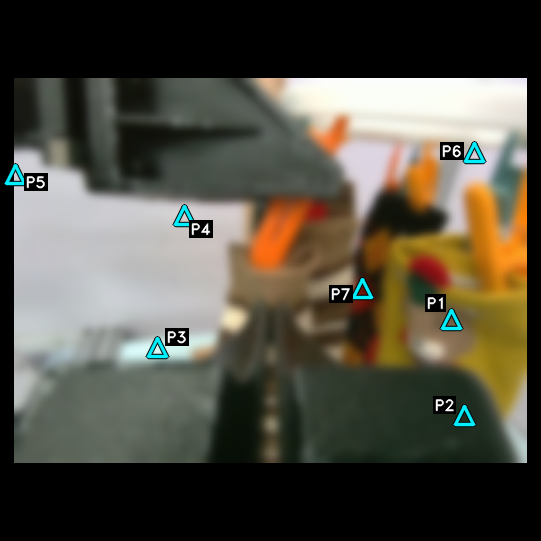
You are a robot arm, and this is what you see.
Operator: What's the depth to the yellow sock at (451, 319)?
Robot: 0.133 m
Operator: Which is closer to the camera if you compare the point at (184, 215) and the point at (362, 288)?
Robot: The point at (362, 288)
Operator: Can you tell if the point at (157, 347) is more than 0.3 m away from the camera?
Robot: Yes
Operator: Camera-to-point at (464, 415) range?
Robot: 0.031 m
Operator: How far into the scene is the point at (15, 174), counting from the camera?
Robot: 0.536 m
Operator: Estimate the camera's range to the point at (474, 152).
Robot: 0.621 m
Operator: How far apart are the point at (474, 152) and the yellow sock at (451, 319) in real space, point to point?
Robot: 0.641 m
